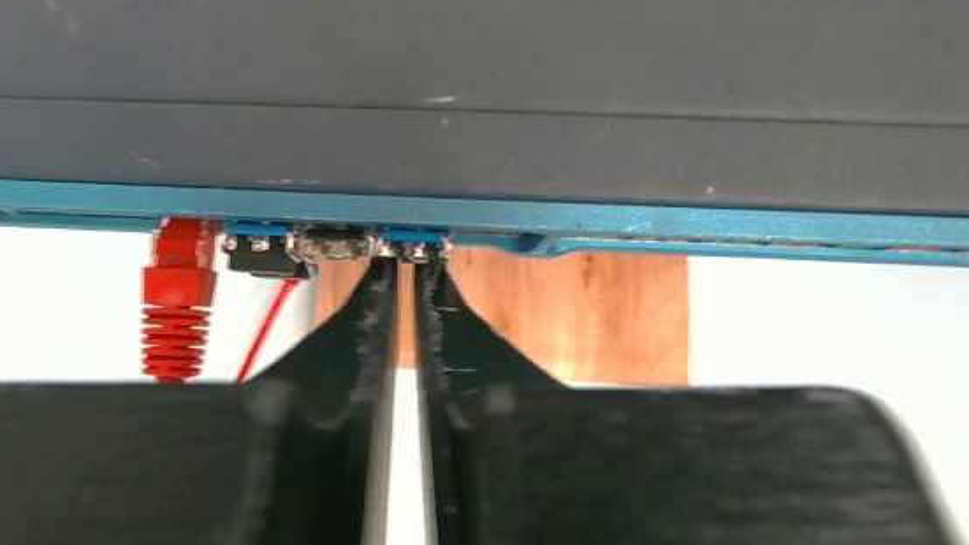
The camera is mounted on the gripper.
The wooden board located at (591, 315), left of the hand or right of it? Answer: Right
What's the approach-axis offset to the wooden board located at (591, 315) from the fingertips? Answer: 4.4 inches
